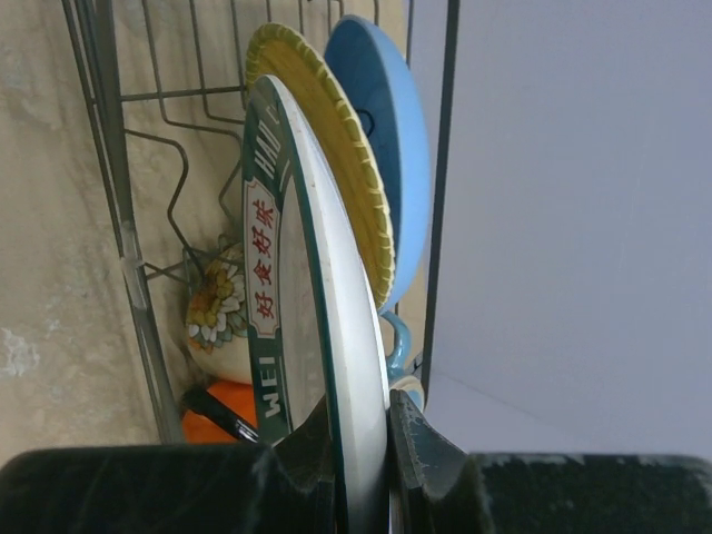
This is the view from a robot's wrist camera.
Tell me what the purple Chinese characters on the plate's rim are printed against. The characters are actually red, not purple, and they are printed on a pale panel.
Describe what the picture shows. A dark two-fingered gripper is holding a white and green plate with red Chinese characters at a wire dish rack that also holds a yellow dish, a blue dish and a flower-patterned piece.
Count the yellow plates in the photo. There is one yellow plate.
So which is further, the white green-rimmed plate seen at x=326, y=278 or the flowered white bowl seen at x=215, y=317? flowered white bowl
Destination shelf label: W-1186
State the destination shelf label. The destination shelf label is W-1186.
